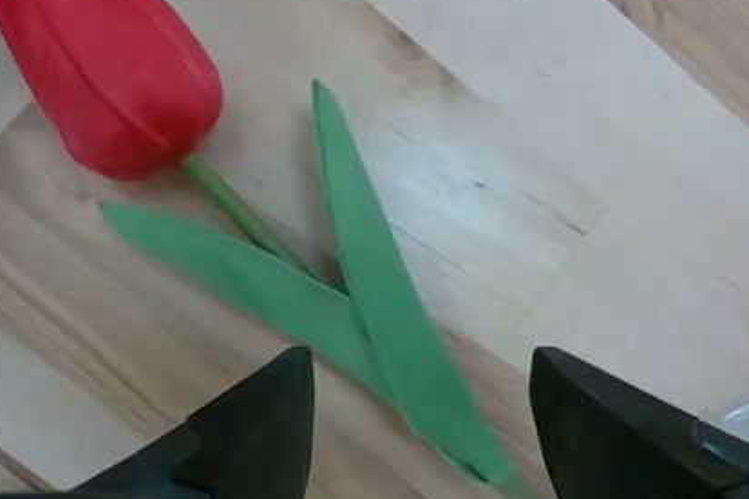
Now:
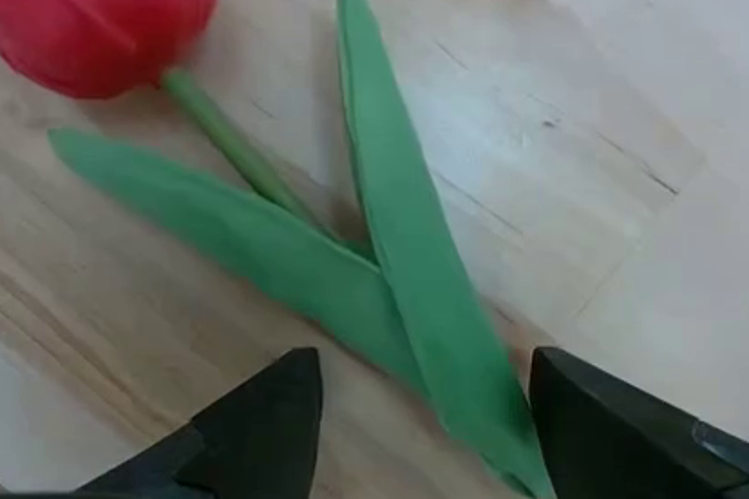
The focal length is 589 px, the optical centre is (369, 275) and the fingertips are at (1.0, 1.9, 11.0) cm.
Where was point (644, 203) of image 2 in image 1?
[561, 243]
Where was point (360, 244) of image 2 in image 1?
[336, 282]
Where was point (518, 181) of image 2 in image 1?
[457, 229]
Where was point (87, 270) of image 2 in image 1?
[119, 307]
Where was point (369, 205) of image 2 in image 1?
[342, 251]
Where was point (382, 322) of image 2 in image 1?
[355, 341]
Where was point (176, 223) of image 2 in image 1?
[193, 270]
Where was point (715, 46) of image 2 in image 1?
[608, 123]
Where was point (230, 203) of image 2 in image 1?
[234, 252]
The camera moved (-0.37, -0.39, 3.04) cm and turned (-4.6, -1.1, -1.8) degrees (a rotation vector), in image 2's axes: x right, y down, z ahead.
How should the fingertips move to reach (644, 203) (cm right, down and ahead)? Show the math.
In image 1: (561, 243)
Lens distortion: small
Without the rotation = (561, 243) rotated by (4.6, 1.1, 1.8) degrees = (577, 201)
Parallax in x = 577 - 644 = -67 px
Pixels from centre = 577 - 369 = 208 px
Depth = (focal length × move right - pixels from centre × move ahead) / parallax = (589 × (-0.37) - 208 × 3.04) / (-67) = (-217.93 - 632.32) / (-67) = -850.25 / (-67) = 12.7 cm
Right of the camera = (x - centre x) × depth / focal length = (644 - 369) × 12.7 / 589 = 5.9 cm
Down from the camera = (y - centre y) × depth / focal length = (203 - 275) × 12.7 / 589 = -1.6 cm
Offset = (right, down, depth) - fingertips = (5.9, -1.6, 12.7) - (1.0, 1.9, 11.0) = (4.9, -3.5, 1.7) cm
Is that point where the fingertips would close? no
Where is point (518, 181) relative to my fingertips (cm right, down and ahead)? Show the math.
In image 1: (457, 229)
Lens distortion: small
Without the rotation = (457, 229) rotated by (4.6, 1.1, 1.8) degrees = (472, 184)
Parallax in x = 472 - 518 = -46 px
Pixels from centre = 472 - 369 = 103 px
Depth = (focal length × move right - pixels from centre × move ahead) / parallax = (589 × (-0.37) - 103 × 3.04) / (-46) = (-217.93 - 313.12) / (-46) = -531.05 / (-46) = 11.5 cm
Right of the camera = (x - centre x) × depth / focal length = (518 - 369) × 11.5 / 589 = 2.9 cm
Down from the camera = (y - centre y) × depth / focal length = (181 - 275) × 11.5 / 589 = -1.8 cm
Offset = (right, down, depth) - fingertips = (2.9, -1.8, 11.5) - (1.0, 1.9, 11.0) = (1.9, -3.7, 0.5) cm
Is that point where the fingertips would close? no
